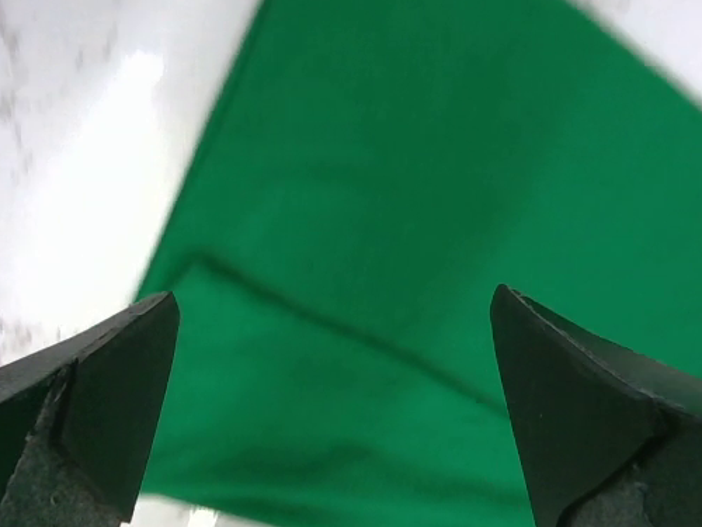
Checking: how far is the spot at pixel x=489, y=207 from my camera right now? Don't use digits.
Twenty-seven centimetres
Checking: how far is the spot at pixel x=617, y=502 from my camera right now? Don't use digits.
Nine centimetres
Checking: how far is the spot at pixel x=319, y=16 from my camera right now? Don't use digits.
Twenty-two centimetres
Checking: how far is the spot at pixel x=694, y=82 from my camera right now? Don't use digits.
Twenty-seven centimetres
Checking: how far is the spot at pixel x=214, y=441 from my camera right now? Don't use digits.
Twenty-eight centimetres
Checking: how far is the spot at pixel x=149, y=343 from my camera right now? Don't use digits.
Thirteen centimetres
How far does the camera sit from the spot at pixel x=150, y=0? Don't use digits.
Twenty-one centimetres
